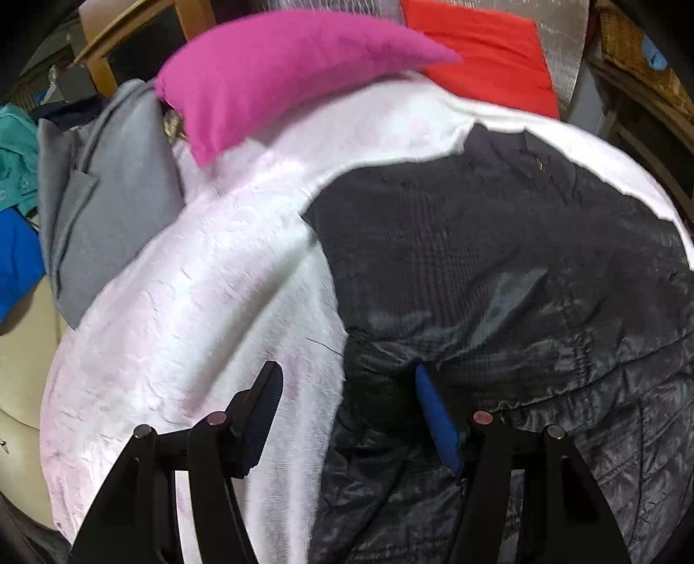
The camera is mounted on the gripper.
* **the spot at pixel <186, 155> depth value:** 11.7in
* **the spot at pixel <219, 132> distance from viewpoint:** 7.6in
* **the spot at pixel <165, 175> distance from lens:** 10.5in
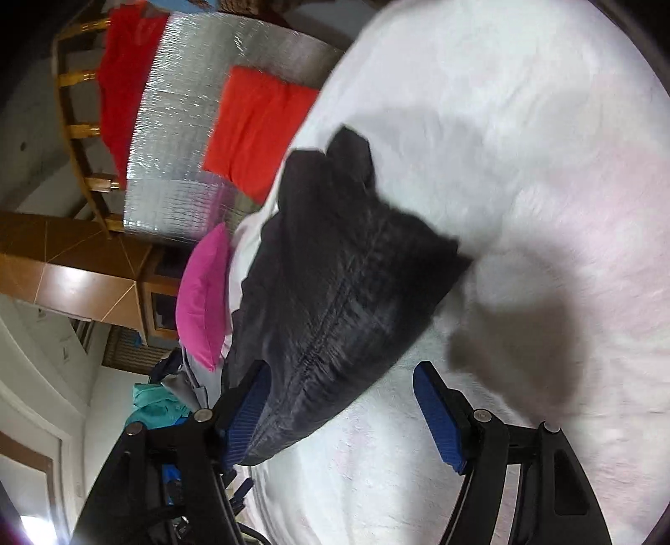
* **the spot at pixel <372, 403> depth value:** 6.6in
* **the spot at pixel <425, 143> distance from viewpoint:** 6.1in
* **the spot at pixel <429, 454> distance from lens:** 4.6in
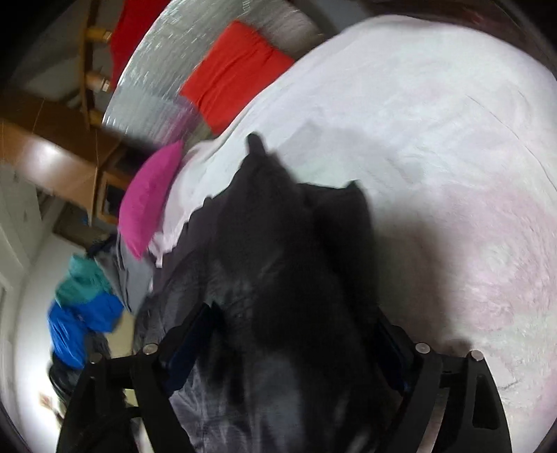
* **the spot at pixel <465, 279> depth value:** 3.1in
* **the spot at pixel <365, 394> distance from viewpoint:** 2.5in
* **the spot at pixel <446, 202> distance from lens:** 3.8in
